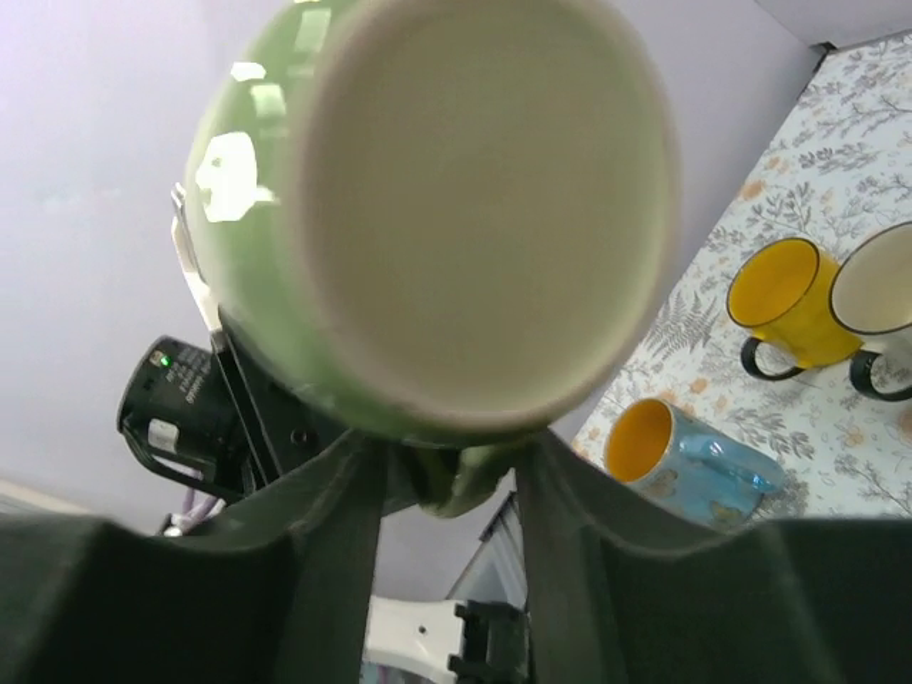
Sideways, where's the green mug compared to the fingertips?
0.1 in to the left, approximately.

